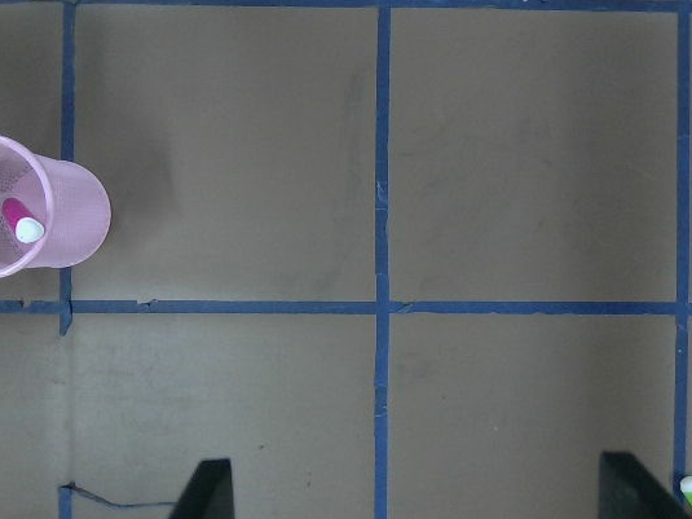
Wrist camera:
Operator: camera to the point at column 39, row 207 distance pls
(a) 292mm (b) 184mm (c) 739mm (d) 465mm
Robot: d
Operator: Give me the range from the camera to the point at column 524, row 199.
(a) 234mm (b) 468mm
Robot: b
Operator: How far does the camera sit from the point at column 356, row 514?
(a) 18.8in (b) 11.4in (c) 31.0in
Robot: a
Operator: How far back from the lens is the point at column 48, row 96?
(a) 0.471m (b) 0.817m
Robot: a
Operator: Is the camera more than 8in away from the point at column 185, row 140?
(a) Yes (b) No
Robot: a
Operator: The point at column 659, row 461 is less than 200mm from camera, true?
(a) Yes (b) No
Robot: b
